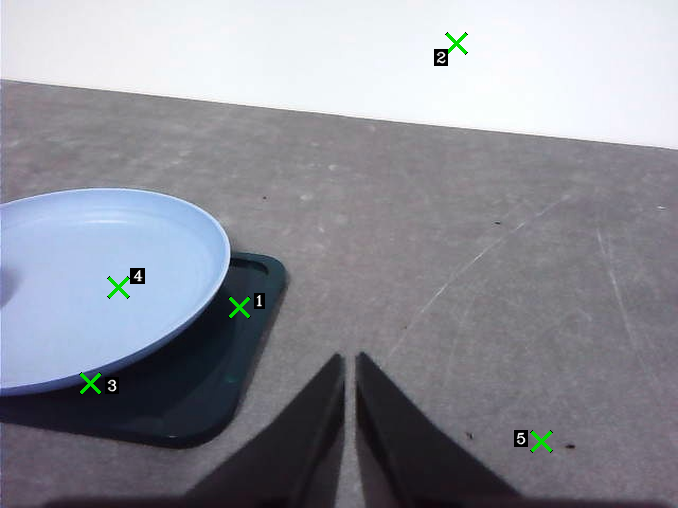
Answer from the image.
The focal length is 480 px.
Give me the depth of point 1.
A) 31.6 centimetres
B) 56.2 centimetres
A
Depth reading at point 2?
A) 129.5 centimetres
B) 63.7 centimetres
B
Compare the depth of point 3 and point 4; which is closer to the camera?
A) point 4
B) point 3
B
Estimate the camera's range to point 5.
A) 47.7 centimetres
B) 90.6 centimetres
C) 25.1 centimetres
C
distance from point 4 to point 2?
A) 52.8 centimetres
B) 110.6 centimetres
A
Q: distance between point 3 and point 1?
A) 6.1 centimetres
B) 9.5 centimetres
B
